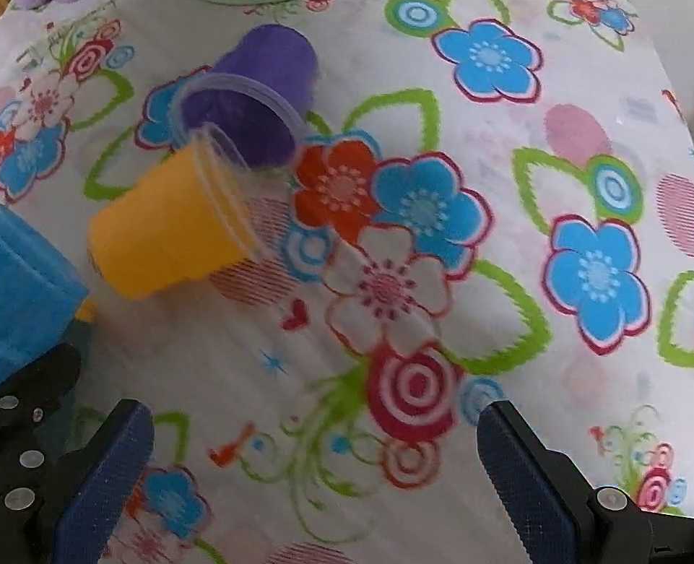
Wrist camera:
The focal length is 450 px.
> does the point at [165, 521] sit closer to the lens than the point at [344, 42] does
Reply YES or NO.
YES
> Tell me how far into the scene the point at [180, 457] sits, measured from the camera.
Maybe 8.6 inches.
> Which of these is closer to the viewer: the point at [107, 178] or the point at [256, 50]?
The point at [256, 50] is in front.
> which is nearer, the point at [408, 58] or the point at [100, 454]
The point at [100, 454], I think.
